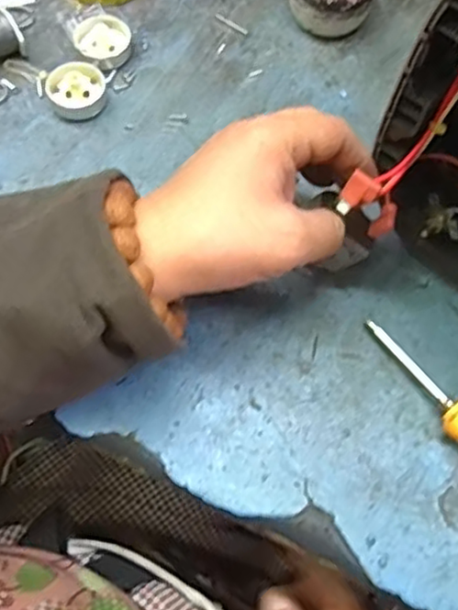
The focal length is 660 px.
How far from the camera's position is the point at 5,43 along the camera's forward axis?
0.470 meters

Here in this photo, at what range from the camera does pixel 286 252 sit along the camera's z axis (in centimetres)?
31.8

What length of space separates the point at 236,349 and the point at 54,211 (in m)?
0.146

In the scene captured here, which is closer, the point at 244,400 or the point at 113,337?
the point at 113,337

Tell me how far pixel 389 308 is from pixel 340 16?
22.4cm

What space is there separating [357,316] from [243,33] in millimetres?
246

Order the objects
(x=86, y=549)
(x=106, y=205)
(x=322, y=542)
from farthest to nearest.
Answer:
1. (x=86, y=549)
2. (x=322, y=542)
3. (x=106, y=205)

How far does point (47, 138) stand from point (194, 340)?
184 millimetres

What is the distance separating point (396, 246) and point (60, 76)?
0.865ft

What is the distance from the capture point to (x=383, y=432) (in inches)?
15.29

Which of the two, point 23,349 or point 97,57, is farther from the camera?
point 97,57

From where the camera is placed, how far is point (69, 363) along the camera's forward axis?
31.9 cm

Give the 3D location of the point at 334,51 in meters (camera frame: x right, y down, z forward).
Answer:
(0.082, -0.198, 0.497)

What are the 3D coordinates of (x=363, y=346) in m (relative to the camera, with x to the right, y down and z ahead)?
(0.083, 0.024, 0.408)

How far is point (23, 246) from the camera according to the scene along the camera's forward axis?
30.9cm

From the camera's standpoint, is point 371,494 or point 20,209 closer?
point 20,209

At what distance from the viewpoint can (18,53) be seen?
0.480 m

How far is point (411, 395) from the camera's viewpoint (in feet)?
1.298

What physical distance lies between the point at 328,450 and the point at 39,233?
200mm

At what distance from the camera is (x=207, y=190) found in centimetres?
31.5

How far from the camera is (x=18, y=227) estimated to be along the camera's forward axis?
318 mm

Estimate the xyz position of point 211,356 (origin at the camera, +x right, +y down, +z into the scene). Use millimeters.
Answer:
(-10, 30, 403)

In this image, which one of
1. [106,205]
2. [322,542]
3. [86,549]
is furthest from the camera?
[86,549]
